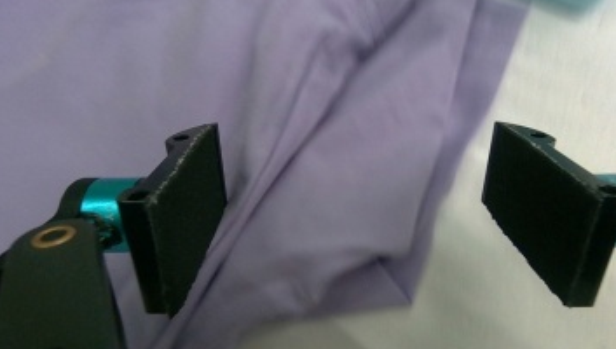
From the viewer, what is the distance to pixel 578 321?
9.8 centimetres

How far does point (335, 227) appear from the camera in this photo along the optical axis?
0.09 metres

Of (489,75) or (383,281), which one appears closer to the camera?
(383,281)

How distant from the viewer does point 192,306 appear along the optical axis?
0.11m

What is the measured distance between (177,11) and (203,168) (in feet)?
0.32

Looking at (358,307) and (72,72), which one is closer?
(358,307)

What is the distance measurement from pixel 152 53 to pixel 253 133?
7.2cm

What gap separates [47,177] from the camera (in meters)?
0.13

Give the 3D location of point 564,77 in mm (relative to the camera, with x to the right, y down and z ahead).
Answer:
(97, -37, 138)

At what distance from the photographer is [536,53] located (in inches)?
5.67

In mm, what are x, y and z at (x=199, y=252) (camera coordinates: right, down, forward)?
(-24, 17, 86)

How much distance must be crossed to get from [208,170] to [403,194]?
49 millimetres

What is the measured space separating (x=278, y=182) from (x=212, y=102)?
39mm

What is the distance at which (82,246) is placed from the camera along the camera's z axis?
63 millimetres

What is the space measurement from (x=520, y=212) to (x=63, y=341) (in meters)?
0.09

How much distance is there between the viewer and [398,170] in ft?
0.32

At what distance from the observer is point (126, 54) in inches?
5.90

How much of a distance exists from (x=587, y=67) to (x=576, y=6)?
28 millimetres

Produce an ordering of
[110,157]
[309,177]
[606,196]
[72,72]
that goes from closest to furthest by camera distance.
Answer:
[606,196] → [309,177] → [110,157] → [72,72]

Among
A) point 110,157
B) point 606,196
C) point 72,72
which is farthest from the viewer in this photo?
point 72,72

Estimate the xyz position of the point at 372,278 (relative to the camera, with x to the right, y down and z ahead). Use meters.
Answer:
(0.019, 0.030, 0.109)

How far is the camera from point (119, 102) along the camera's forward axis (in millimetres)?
142

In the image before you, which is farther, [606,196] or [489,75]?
[489,75]
